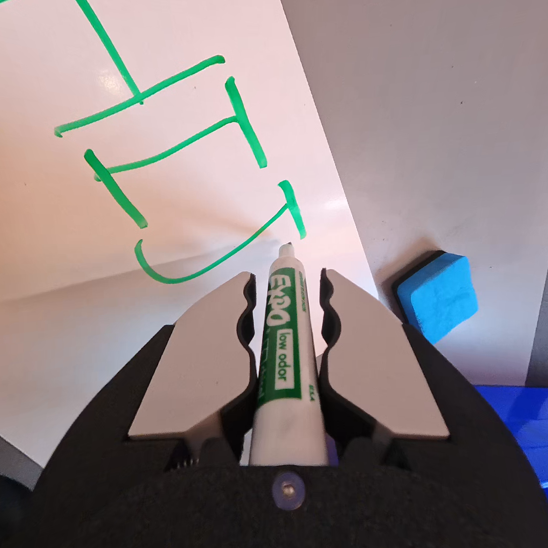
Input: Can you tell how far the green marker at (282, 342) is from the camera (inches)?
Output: 3.2 in
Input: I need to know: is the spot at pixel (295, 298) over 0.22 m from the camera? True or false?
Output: false
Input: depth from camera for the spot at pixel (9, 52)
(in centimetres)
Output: 12.2 cm
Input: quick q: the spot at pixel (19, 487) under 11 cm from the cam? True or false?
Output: false
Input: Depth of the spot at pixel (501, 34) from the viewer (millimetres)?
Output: 170 mm
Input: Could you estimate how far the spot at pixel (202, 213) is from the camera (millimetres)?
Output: 153 mm
